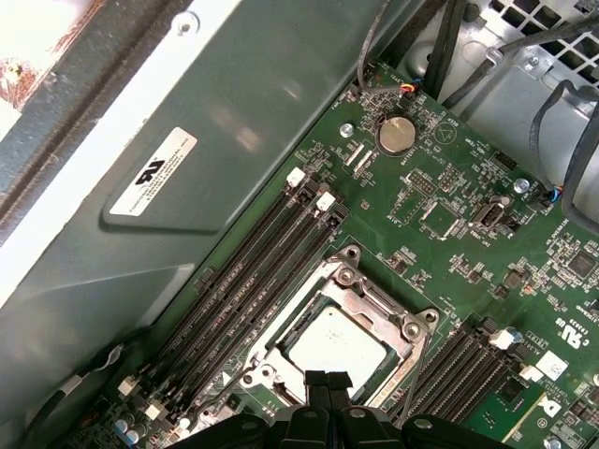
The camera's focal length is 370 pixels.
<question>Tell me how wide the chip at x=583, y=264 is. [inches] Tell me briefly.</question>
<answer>0.5 inches or so.</answer>
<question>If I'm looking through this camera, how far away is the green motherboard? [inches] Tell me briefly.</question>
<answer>Roughly 8.0 inches from the viewpoint.</answer>
